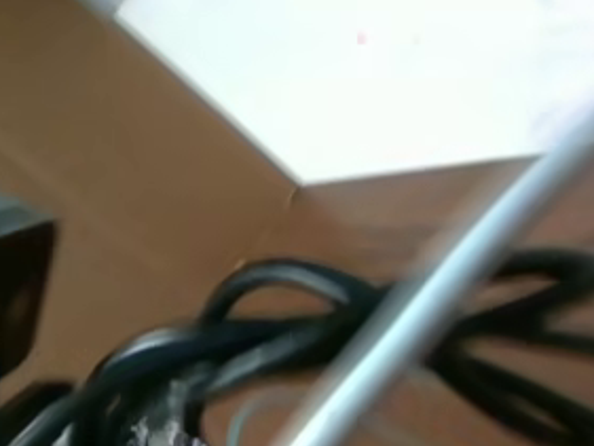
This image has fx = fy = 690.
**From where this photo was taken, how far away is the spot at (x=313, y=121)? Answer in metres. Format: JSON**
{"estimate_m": 0.821}

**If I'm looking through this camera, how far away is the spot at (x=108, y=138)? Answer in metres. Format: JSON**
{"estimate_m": 0.877}

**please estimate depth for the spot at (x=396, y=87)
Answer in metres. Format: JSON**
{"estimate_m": 0.671}

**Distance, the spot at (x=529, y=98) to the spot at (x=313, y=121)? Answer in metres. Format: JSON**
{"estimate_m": 0.286}

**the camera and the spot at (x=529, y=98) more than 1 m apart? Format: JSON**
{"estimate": false}

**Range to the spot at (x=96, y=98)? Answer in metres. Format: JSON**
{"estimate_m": 0.870}

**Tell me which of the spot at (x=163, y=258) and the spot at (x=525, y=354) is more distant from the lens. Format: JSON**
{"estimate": "spot at (x=163, y=258)"}

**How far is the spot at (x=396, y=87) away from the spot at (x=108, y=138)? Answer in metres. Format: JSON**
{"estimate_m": 0.392}

